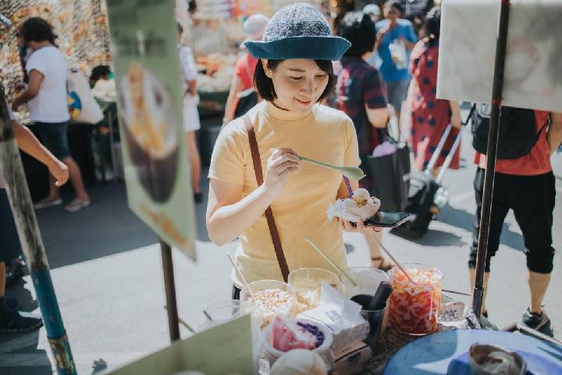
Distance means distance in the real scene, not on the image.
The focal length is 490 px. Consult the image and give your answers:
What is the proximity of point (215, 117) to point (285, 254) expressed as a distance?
597 centimetres

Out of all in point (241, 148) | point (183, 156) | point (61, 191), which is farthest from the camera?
point (61, 191)

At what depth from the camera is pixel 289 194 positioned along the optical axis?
1.63 metres

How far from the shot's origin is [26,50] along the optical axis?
5.26m

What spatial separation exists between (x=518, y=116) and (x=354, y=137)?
1.18 m

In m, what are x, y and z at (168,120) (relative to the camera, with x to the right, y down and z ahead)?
(-0.17, -0.10, 0.76)

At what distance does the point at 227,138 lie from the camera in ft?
5.24

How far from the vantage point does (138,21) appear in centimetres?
77

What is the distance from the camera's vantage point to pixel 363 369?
1206 mm

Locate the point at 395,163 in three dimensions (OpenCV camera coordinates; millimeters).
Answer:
(825, -172, 3527)

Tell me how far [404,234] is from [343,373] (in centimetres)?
345

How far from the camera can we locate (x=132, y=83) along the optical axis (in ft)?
2.74

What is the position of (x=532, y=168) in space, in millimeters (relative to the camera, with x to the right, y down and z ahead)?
(1329, -101, 2580)

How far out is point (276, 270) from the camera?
64.4 inches

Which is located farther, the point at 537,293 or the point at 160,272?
the point at 160,272

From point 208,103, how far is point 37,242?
21.1 feet

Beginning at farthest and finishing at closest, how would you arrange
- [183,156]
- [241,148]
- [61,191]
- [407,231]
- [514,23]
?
[61,191], [407,231], [241,148], [514,23], [183,156]

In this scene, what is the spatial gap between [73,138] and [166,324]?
12.0 feet

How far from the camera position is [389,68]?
7.20 meters

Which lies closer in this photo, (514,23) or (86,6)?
(514,23)

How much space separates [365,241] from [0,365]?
2844mm

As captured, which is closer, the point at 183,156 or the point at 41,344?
the point at 183,156

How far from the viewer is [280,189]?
143 cm
